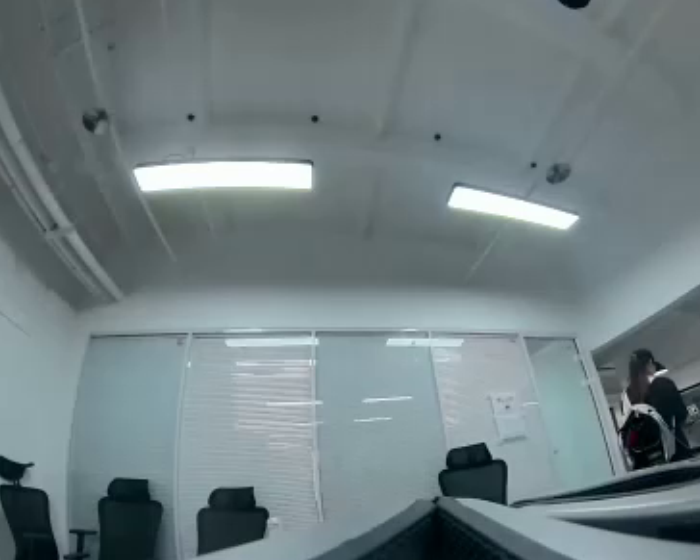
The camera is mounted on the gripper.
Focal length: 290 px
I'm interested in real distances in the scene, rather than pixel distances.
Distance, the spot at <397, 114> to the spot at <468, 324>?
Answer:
6.8 feet
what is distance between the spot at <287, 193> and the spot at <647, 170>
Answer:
12.5 feet
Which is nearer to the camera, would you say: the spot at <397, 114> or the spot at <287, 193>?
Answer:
The spot at <397, 114>
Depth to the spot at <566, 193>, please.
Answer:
8.7 feet
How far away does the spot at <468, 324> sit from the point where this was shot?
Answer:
9.0 feet
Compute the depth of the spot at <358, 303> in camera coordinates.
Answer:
9.2 feet
